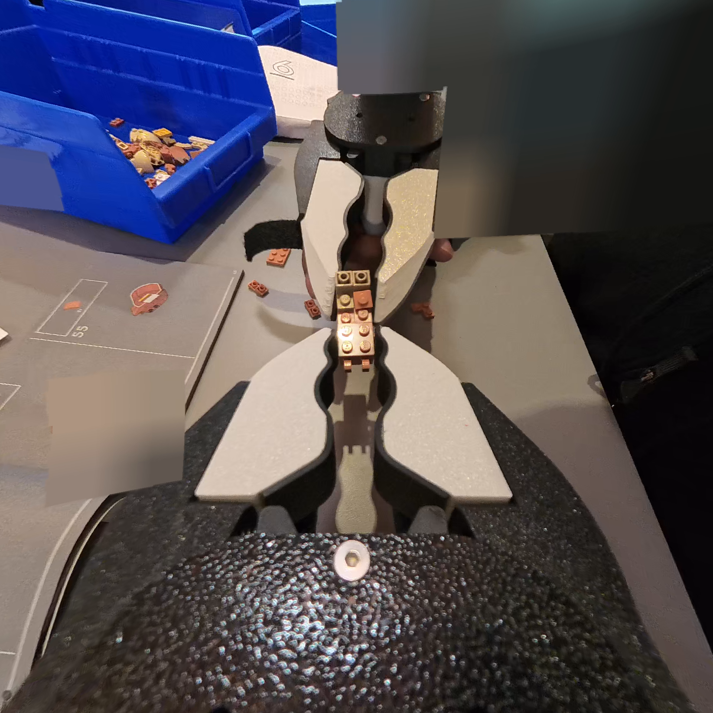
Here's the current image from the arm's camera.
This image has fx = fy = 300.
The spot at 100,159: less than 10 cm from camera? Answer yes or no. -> no
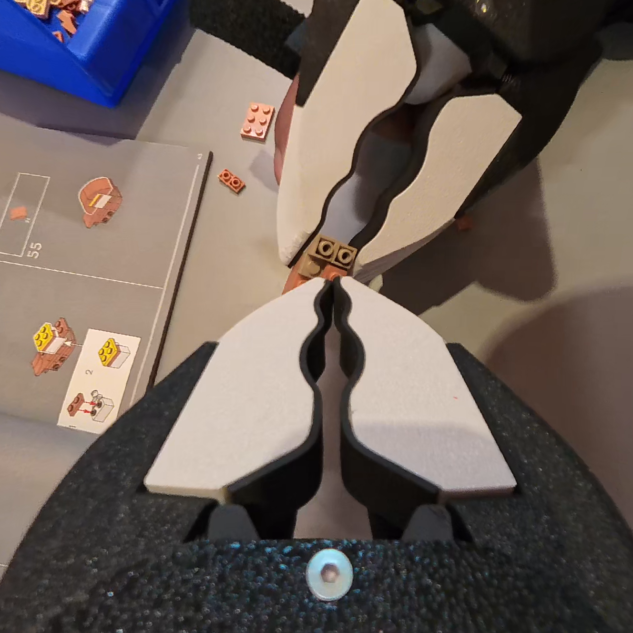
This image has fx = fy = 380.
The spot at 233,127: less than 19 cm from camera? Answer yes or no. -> no
